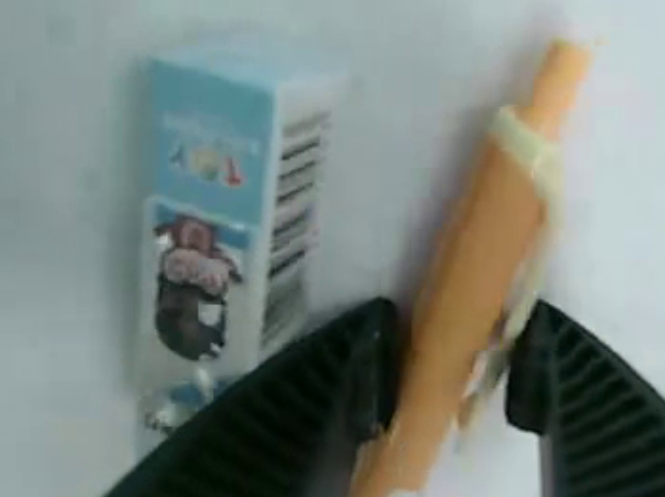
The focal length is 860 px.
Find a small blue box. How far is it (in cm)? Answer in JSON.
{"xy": [221, 218], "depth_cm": 11.8}
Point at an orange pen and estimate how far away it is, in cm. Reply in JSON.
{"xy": [473, 269], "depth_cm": 12.6}
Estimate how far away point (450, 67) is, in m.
0.121
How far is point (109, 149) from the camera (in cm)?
13.0
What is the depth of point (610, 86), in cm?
12.1
